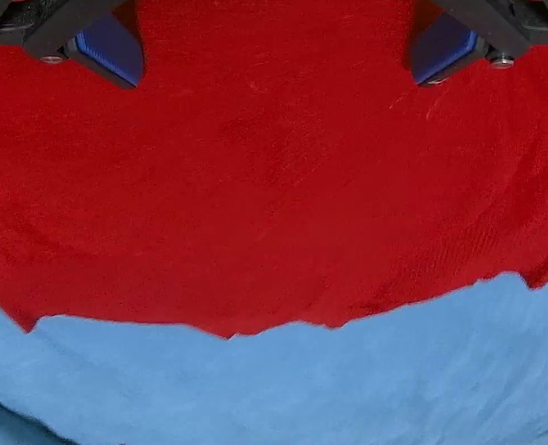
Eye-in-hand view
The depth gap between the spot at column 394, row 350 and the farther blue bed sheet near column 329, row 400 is 3in.
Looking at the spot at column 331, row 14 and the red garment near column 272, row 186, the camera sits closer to the spot at column 331, row 14.
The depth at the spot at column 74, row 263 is 9in.
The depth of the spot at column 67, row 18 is 3in.
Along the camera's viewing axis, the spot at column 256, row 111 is 6in out.
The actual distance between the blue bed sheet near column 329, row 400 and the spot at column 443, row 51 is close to 15in.
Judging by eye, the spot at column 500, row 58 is 4in from the camera.
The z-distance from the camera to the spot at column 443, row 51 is 4in.
